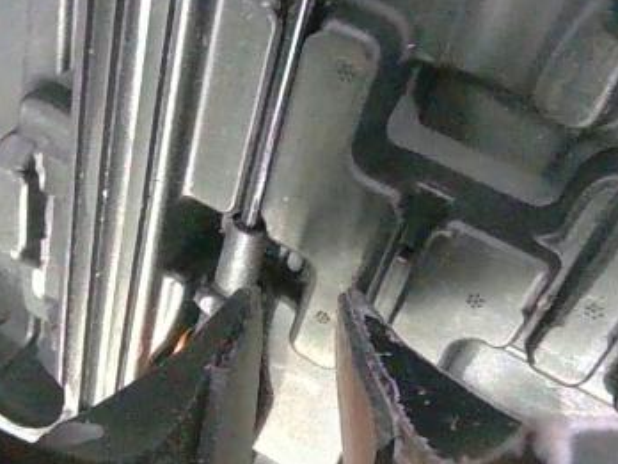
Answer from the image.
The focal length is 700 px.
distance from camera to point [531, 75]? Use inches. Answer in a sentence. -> I'd estimate 4.8 inches.
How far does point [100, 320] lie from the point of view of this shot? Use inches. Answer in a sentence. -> It's 7.2 inches away.
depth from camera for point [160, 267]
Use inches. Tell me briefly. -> About 6.7 inches.
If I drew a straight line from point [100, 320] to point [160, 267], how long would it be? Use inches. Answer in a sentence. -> I get 1.1 inches.
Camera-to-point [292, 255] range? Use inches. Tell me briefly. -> Close to 6.4 inches.
